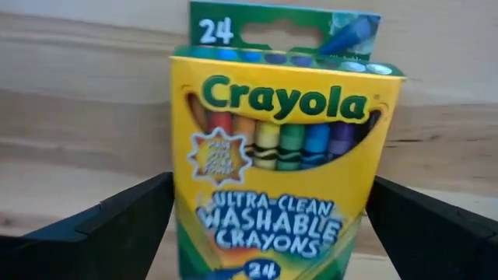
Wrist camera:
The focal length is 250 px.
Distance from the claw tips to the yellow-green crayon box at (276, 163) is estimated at 0.026 m.
